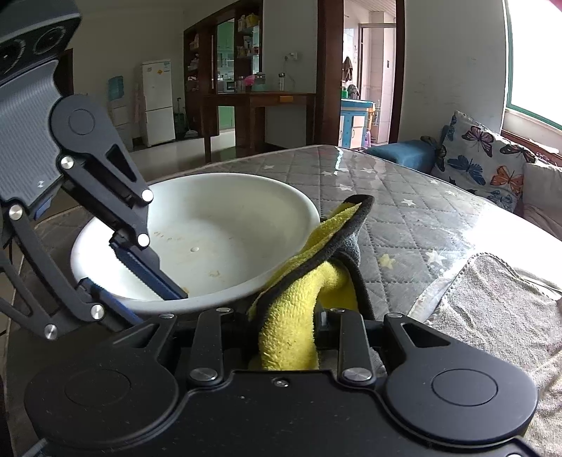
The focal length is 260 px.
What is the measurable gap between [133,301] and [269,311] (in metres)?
0.084

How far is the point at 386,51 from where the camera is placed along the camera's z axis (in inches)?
125.39

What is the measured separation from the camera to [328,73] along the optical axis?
6.806ft

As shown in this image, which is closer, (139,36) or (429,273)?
(429,273)

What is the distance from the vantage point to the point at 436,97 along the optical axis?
142.1cm

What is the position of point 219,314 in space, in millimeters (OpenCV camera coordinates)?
(-23, 30, 94)

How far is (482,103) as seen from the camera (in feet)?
3.895

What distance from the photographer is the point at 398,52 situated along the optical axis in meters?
1.483

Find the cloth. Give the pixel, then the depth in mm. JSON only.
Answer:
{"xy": [292, 316], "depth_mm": 100}

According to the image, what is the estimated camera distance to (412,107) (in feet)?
5.243

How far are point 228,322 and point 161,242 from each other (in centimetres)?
19.1

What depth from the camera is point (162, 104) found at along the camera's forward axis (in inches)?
136.00

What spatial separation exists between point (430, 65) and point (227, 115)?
317.2 centimetres

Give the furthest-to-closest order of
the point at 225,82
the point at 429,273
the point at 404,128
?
the point at 225,82, the point at 404,128, the point at 429,273

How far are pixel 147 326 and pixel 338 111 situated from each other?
2652 millimetres

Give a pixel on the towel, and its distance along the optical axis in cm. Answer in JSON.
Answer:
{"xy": [492, 309], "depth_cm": 17.6}

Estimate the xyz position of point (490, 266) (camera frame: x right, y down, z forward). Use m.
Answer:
(0.236, 0.037, 0.224)

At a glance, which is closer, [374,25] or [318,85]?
[318,85]

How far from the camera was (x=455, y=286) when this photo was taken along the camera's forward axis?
0.203 m

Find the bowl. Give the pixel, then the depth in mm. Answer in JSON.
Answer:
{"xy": [225, 232], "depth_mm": 273}
